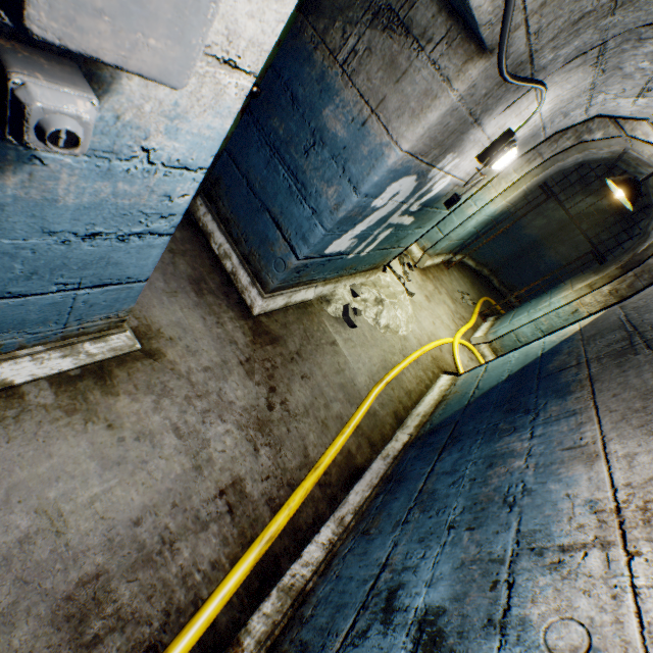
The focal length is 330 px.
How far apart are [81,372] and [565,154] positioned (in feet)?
19.3

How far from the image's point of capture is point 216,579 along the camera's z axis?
163 cm

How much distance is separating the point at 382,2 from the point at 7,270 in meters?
2.06

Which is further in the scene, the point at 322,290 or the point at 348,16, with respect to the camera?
the point at 322,290

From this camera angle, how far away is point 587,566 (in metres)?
0.98

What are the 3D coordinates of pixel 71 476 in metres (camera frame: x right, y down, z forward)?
(-1.15, 0.68, 1.47)

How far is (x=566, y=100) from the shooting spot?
2377 mm

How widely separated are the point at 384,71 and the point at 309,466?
8.03 ft

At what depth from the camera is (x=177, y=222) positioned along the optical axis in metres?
1.27

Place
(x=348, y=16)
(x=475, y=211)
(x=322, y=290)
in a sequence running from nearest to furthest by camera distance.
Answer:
(x=348, y=16) < (x=322, y=290) < (x=475, y=211)

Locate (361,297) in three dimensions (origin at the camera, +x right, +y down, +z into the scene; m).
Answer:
(0.42, -0.35, 3.88)

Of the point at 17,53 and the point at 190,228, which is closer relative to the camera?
the point at 17,53

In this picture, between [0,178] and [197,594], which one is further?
[197,594]

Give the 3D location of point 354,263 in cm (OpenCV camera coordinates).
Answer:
(29, -64, 336)

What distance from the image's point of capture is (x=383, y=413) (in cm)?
313

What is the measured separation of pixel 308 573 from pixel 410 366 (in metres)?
2.54

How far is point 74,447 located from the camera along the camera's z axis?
1.53 metres

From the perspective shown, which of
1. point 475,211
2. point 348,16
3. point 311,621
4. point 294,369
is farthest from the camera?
point 475,211

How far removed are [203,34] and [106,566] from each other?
1896 millimetres

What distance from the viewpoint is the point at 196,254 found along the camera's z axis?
8.55ft

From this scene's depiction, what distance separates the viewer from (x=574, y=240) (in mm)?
8047

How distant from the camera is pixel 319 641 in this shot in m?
1.33

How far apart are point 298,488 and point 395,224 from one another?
228 cm
